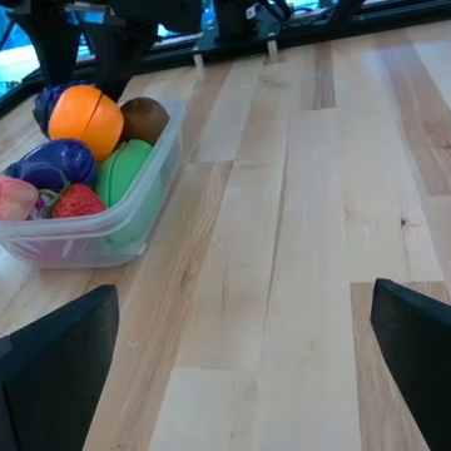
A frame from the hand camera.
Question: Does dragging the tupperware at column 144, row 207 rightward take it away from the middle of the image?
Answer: no

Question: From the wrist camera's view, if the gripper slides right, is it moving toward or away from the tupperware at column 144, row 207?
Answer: away from

